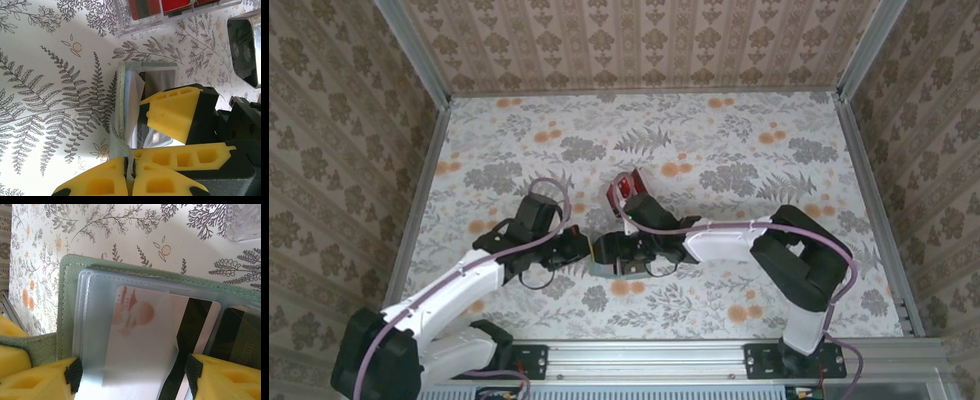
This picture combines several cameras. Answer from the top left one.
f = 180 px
I want to know how far point (51, 39) is from the camera. Measure in cm. Tell me briefly.
The depth of point (51, 39) is 13.7cm.
Tell me the distance from the camera to point (206, 95). Measure in cm. Use a full sentence.
Seen from the camera, point (206, 95) lies at a depth of 16.0cm.
Tell me the distance from the viewpoint to point (57, 82). Measure in cm. Tell me briefly.
The z-distance from the camera to point (57, 82) is 14.4cm.
